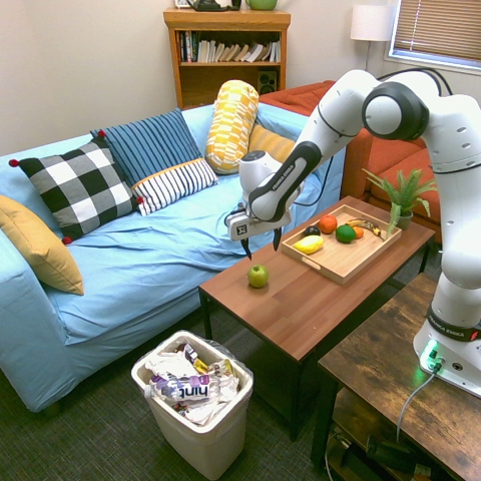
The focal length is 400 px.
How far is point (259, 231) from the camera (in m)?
1.204
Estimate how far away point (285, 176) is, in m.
0.930
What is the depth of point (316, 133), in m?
0.879
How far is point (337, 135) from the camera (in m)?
0.870
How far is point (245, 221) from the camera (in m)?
1.162
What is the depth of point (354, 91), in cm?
79.9
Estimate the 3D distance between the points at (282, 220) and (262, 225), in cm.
6.6
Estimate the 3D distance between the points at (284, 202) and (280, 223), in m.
0.251
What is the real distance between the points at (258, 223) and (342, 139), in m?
0.404
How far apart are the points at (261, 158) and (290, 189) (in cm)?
15.9
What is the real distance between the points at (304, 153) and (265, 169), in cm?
19.4
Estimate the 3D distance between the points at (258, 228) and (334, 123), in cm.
44.6
